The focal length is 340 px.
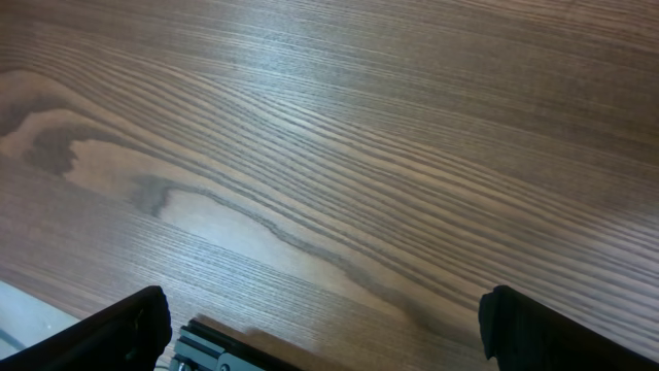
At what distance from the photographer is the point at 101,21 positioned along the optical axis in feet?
1.11

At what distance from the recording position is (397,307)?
292 millimetres

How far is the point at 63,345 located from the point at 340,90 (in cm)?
26.6

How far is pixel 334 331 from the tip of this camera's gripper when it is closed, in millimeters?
232

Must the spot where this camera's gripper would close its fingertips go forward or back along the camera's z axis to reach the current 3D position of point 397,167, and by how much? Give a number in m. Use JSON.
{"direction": "forward", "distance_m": 0.193}

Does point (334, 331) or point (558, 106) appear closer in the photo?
point (558, 106)

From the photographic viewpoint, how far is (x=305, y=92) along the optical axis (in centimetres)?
30.1

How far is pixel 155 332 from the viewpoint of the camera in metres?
0.09

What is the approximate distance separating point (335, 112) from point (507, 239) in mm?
180

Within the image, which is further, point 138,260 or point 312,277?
point 138,260

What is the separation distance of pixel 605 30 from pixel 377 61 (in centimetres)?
17.5

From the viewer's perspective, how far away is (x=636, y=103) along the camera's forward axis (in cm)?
25.1

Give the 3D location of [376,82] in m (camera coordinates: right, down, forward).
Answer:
(0.040, -0.089, 0.289)

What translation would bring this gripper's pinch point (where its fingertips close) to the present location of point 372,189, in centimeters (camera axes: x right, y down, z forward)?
(3.8, -3.1, 19.8)

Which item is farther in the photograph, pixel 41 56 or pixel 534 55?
pixel 41 56

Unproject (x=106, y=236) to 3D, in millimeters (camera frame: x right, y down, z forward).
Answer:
(-235, 53, 348)

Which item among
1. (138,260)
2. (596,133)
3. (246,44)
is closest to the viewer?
(596,133)

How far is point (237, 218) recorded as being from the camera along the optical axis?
0.32m

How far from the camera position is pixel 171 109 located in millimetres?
327

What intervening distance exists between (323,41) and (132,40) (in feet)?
0.65

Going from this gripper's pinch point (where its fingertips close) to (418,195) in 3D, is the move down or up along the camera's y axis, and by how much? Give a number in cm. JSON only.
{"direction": "up", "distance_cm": 2.6}

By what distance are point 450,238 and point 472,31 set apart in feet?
0.56

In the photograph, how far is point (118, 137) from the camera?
34.0cm

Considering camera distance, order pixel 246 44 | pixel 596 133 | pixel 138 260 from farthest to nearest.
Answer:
1. pixel 138 260
2. pixel 246 44
3. pixel 596 133

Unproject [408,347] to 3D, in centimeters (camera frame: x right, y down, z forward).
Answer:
(6.9, 14.2, 29.2)

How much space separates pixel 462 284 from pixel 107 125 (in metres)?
0.38

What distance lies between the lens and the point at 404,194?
0.29 metres
